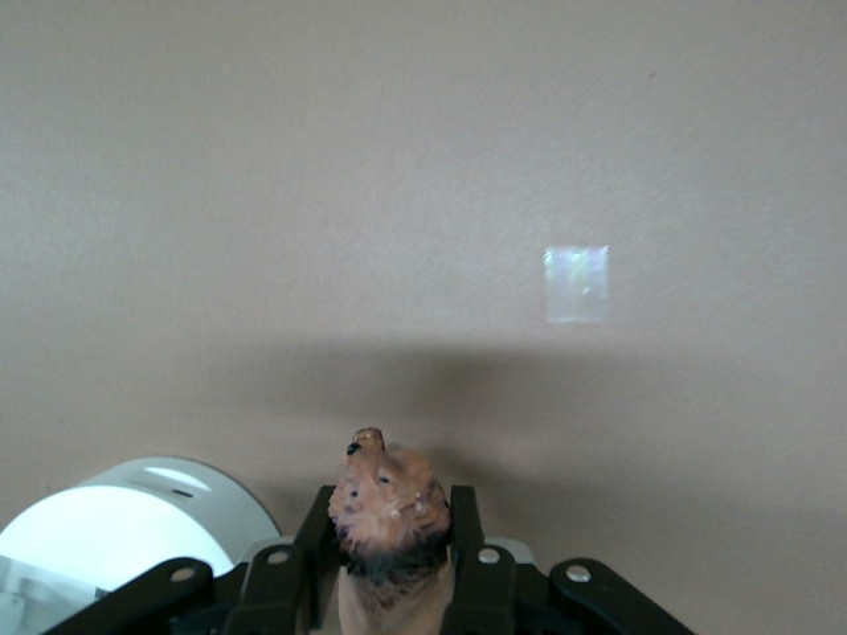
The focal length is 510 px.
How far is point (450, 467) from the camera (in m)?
0.214
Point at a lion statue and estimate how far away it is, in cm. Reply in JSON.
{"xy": [387, 503], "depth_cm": 13.0}
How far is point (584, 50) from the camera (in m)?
0.202
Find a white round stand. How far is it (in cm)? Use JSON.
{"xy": [134, 520], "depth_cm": 19.0}
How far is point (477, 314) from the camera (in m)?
0.211
